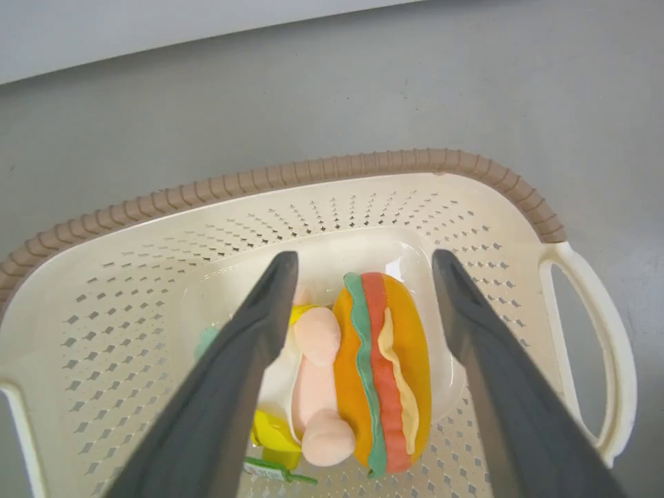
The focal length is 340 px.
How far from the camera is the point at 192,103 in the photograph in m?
0.330

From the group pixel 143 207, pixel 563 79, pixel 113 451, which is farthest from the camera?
pixel 563 79

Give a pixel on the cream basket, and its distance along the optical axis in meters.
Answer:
(279, 181), 0.179 meters

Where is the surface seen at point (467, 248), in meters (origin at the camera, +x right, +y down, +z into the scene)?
(0.099, 0.000, 0.240)

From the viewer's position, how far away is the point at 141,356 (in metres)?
0.272

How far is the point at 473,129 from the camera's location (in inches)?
12.38

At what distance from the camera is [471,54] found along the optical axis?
0.315 meters

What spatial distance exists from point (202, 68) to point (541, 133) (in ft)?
1.104

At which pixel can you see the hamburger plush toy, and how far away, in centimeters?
(382, 367), 21.3 centimeters

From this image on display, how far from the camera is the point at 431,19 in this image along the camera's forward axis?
0.316 m

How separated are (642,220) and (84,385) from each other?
1.609 feet

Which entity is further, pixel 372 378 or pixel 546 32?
pixel 546 32

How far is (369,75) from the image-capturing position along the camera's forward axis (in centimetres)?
32.0

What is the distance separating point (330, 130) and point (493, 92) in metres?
0.167

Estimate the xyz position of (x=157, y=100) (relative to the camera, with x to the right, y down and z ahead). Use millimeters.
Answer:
(-165, -141, 333)

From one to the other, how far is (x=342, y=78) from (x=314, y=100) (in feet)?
0.114

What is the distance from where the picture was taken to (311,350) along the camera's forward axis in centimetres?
22.1

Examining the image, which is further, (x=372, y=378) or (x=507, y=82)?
(x=507, y=82)

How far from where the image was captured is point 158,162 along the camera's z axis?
334 mm
